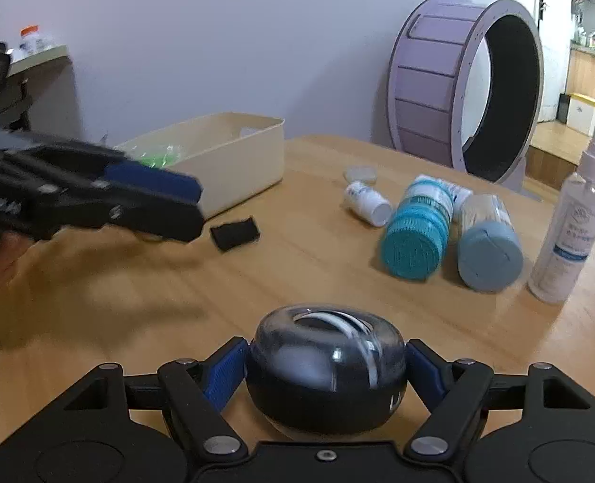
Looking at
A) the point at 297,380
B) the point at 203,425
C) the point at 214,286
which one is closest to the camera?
the point at 203,425

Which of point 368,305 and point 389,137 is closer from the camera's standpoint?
point 368,305

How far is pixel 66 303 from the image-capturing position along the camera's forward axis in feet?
0.813

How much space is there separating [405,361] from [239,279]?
0.167m

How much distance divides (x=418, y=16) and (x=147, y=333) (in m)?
1.248

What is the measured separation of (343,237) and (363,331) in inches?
7.33

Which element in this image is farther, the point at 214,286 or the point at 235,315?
the point at 214,286

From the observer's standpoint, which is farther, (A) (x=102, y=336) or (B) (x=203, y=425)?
(A) (x=102, y=336)

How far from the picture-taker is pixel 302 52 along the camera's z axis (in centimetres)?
100.2

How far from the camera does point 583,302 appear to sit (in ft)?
0.696

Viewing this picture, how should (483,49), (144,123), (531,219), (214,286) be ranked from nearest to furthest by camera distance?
(214,286) → (531,219) → (144,123) → (483,49)

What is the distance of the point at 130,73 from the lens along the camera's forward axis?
2.488ft

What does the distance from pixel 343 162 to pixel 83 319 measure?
1.170 ft

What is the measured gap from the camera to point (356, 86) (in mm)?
1175

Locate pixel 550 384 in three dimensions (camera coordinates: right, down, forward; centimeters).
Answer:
(6.4, 3.6, 6.8)

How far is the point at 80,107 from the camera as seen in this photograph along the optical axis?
2.370 ft

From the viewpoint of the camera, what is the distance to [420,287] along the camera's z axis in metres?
0.245

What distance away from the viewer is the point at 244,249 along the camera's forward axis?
297mm

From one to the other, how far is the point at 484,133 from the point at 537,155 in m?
0.518

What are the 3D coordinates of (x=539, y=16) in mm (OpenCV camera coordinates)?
(1605, -1595, 1635)

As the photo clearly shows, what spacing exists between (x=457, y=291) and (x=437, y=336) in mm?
51

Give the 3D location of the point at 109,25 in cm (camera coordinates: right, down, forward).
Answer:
(-47.1, -53.3, 66.1)

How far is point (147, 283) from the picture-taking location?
0.265 metres
